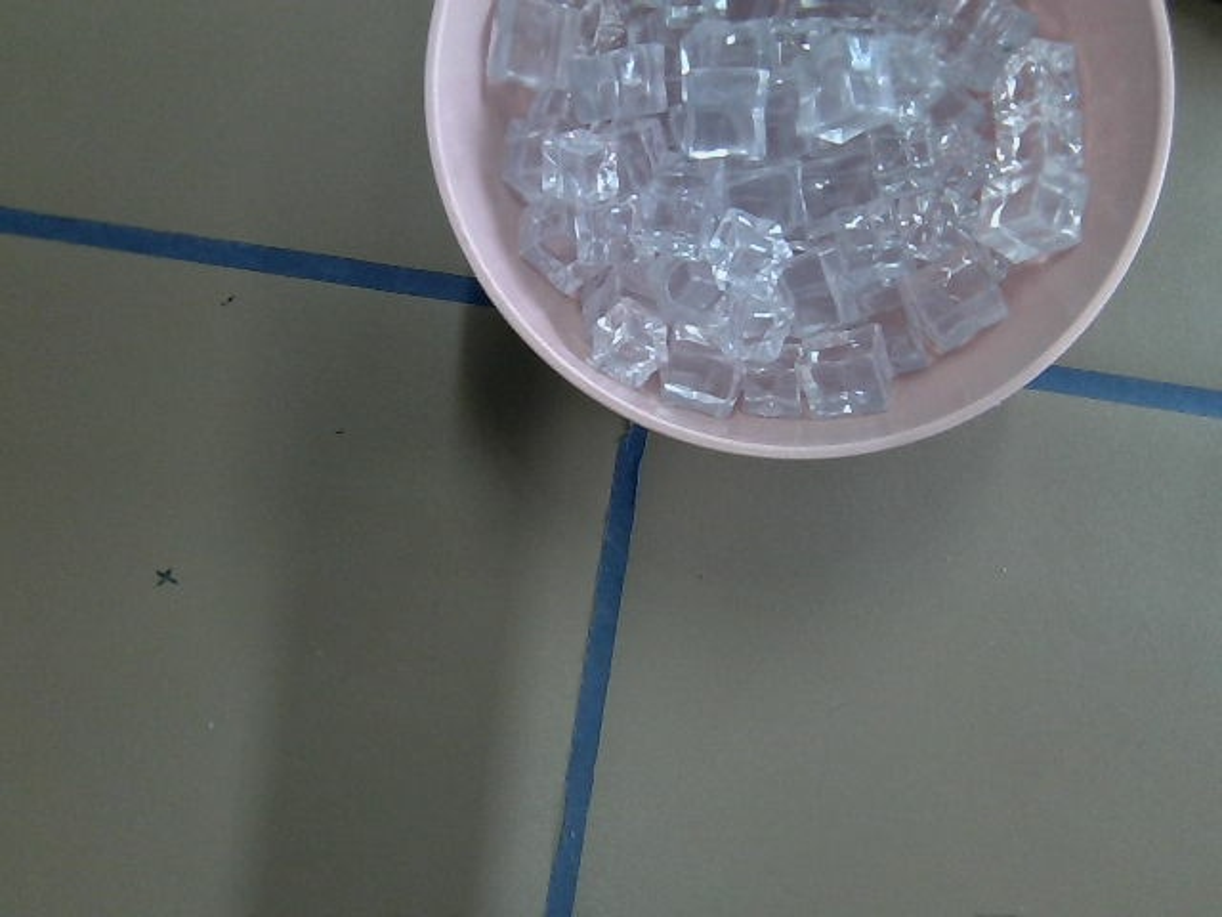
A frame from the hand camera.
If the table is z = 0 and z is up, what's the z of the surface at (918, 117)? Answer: About 7 cm.
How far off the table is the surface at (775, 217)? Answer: About 7 cm.
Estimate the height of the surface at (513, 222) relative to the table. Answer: About 6 cm.
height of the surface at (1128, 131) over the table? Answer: About 8 cm.
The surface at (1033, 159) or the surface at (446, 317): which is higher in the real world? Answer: The surface at (1033, 159).
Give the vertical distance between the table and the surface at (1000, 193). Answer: About 6 cm.
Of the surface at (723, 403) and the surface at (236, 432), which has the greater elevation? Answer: The surface at (723, 403).
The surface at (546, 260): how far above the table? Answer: About 6 cm.
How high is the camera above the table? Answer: About 34 cm.
